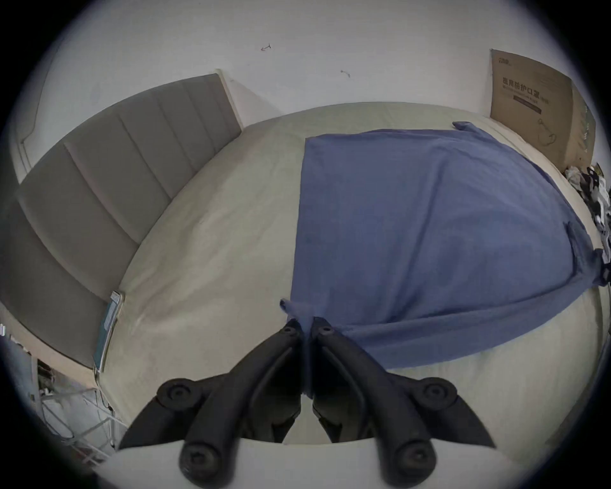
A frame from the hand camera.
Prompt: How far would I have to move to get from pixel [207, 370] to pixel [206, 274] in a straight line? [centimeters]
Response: 11.3 centimeters

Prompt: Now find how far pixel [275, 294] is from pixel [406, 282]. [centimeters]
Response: 12.0 centimeters

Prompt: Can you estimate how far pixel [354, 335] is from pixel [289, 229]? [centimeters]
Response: 13.6 centimeters

